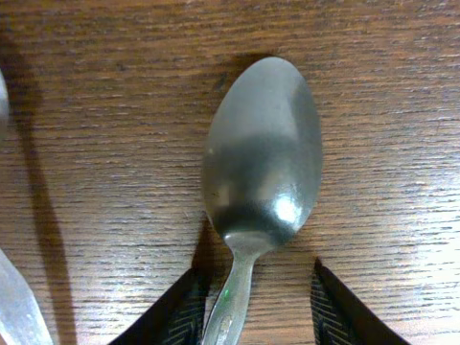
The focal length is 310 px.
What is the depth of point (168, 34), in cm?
7.1
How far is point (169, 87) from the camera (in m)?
0.07
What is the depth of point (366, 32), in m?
0.07
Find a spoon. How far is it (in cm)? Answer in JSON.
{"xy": [263, 153], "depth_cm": 7.2}
